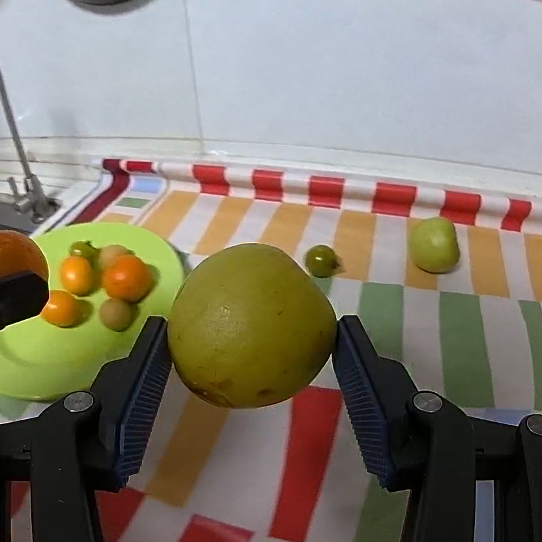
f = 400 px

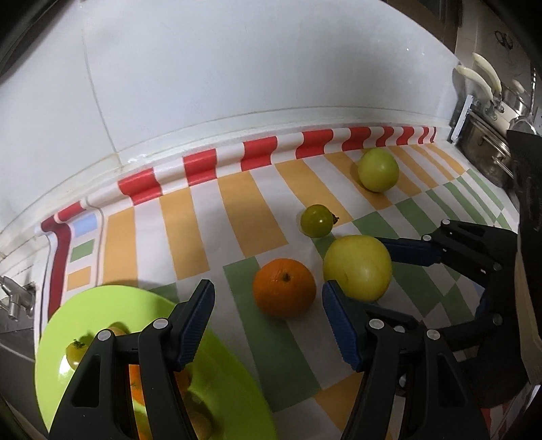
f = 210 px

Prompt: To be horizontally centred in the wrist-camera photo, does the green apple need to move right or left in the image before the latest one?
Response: left

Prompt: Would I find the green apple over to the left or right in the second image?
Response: right

